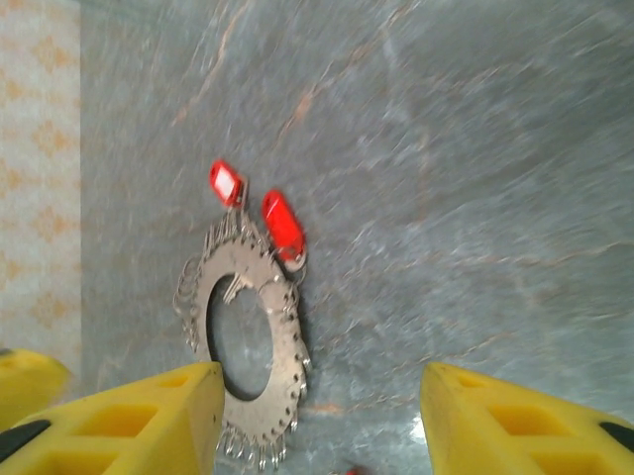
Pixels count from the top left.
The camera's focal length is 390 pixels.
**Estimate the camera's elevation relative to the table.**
14.6 centimetres

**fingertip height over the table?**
8.2 centimetres

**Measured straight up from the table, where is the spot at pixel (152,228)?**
0.0 centimetres

